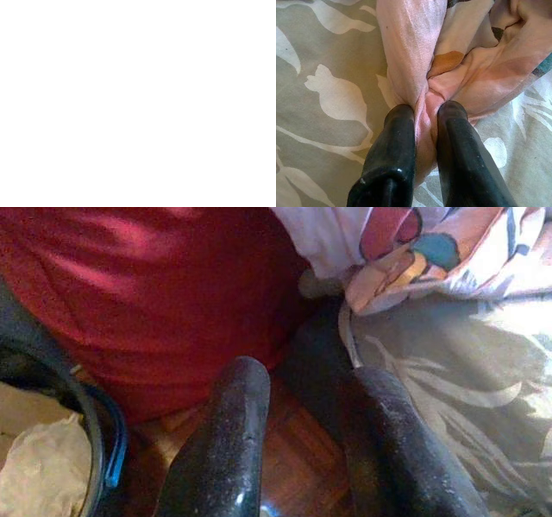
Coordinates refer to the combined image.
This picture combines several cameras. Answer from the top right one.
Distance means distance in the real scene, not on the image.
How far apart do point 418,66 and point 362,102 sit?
0.041 m

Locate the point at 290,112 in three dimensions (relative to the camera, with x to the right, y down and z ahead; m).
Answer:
(-0.067, 0.006, 0.097)

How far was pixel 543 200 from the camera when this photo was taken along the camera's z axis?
0.325 ft

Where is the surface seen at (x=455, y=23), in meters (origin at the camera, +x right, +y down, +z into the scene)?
(0.024, -0.043, 0.094)

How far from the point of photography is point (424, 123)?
8.6 cm

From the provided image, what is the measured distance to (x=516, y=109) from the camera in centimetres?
10.9

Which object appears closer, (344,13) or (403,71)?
(403,71)

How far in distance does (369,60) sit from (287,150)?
0.221 ft

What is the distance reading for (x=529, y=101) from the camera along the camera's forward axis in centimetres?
10.9

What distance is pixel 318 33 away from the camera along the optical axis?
0.106 metres

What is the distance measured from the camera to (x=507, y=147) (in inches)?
4.23

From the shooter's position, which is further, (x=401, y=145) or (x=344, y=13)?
(x=344, y=13)

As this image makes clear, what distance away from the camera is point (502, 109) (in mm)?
106

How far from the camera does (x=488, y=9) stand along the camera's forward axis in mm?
91

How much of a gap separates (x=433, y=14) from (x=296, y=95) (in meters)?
0.086

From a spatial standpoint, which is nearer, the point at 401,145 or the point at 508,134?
the point at 401,145

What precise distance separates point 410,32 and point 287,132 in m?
0.085

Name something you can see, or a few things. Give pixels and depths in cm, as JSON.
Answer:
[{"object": "sheet", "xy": [323, 86], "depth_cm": 10.2}]
